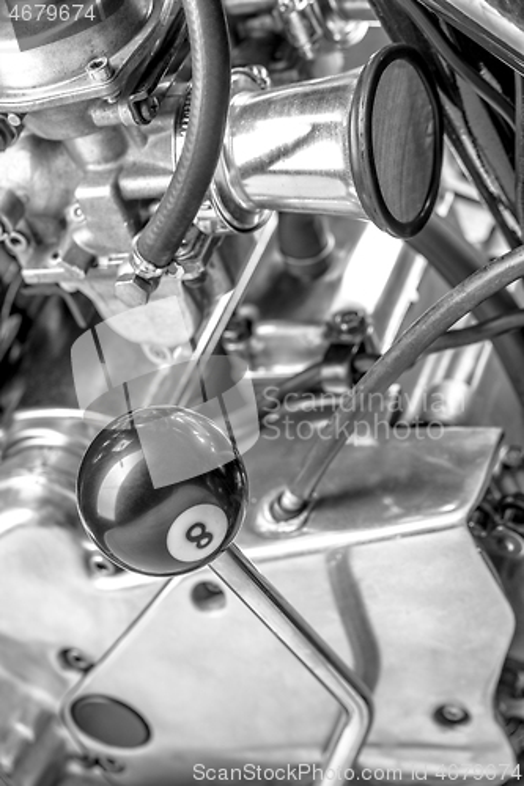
- the chrome intake pipe located at 334,145 depth (from camera): 549 millimetres
